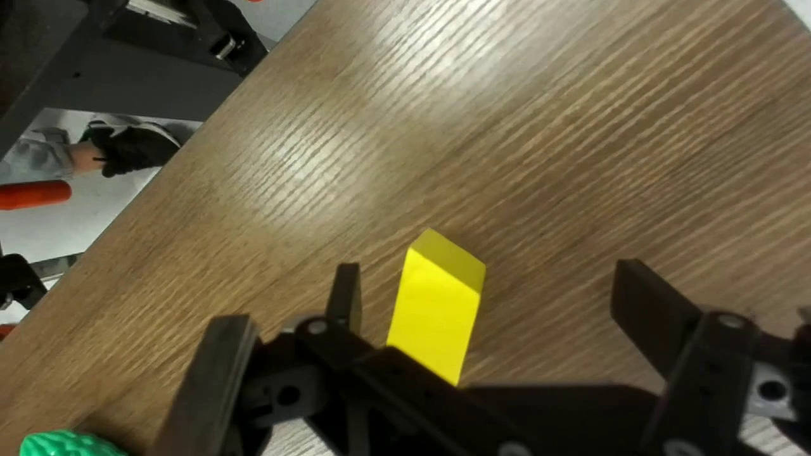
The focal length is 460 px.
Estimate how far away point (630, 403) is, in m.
0.092
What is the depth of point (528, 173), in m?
0.187
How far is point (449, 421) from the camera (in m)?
0.077
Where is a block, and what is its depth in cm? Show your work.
Position in the image: (437, 308)
Edge pixels: (396, 294), (476, 316)
Size in the image = sqrt((476 - 396)^2 + (316 - 294)^2) = 83 px
True size: about 2.9 cm
Depth = focal length * true size / size in the image = 460 * 2.9 / 83 = 16.1 cm
